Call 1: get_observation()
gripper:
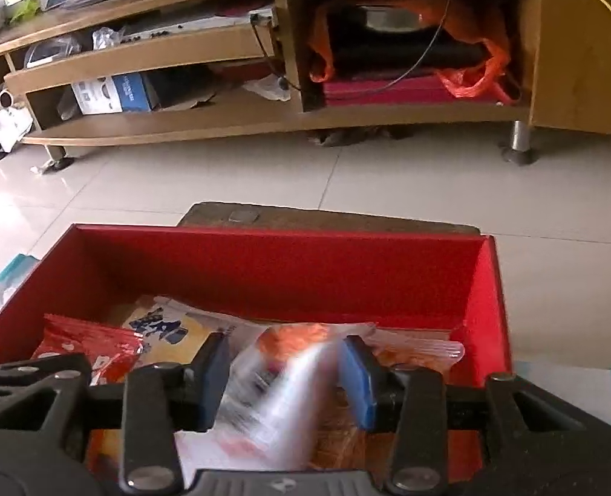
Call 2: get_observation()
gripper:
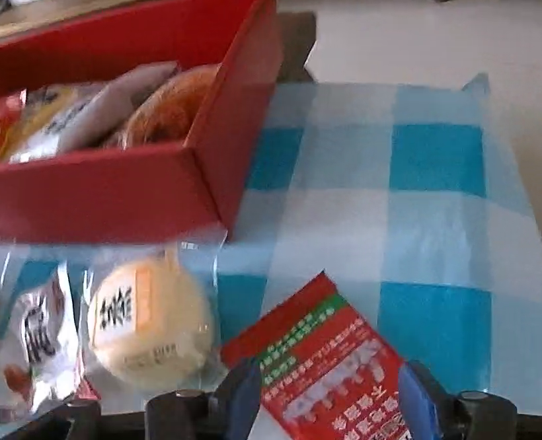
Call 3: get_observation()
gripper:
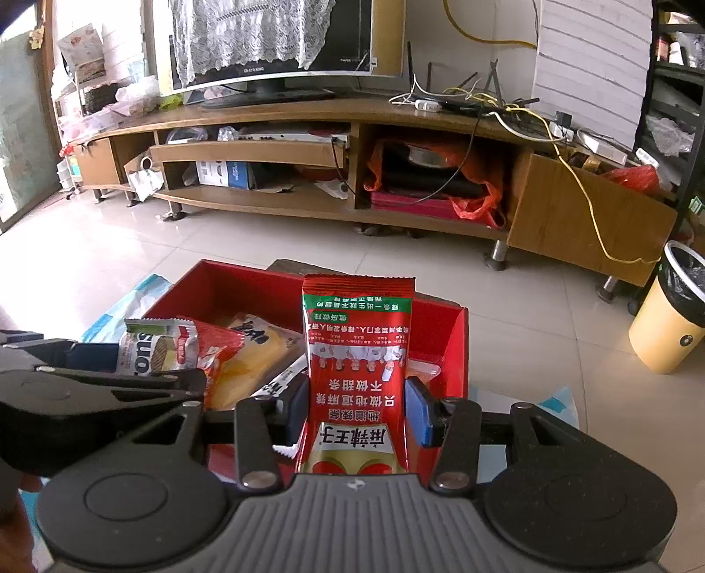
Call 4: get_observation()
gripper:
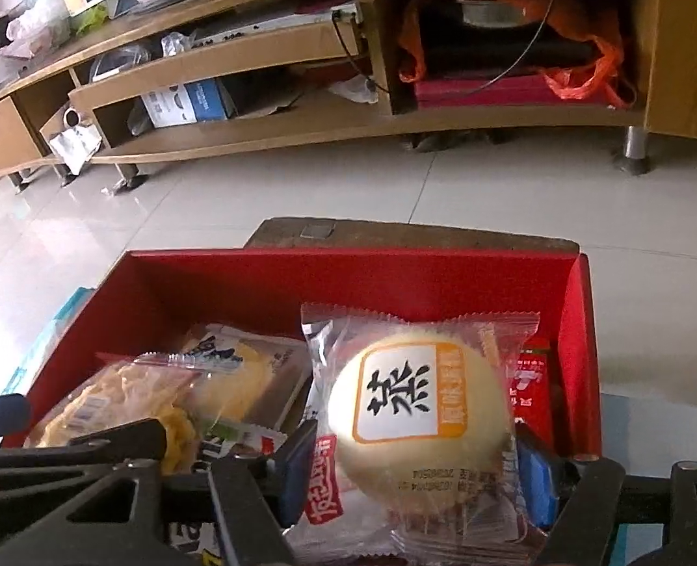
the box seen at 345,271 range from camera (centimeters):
25.9
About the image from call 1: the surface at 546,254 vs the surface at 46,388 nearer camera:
surface at 46,388
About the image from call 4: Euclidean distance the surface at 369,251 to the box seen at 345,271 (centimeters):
1.8
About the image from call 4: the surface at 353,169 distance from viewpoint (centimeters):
90.3
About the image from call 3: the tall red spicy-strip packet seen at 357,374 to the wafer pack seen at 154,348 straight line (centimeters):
12.5
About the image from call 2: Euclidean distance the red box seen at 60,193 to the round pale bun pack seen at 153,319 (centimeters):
10.2
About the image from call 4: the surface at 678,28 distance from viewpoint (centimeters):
46.0
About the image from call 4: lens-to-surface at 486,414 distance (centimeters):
11.2
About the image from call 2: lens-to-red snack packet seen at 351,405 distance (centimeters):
19.4
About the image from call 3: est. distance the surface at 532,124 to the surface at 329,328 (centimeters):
82.6
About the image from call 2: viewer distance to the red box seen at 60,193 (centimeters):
25.2
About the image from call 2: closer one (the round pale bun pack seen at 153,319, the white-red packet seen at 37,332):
round pale bun pack
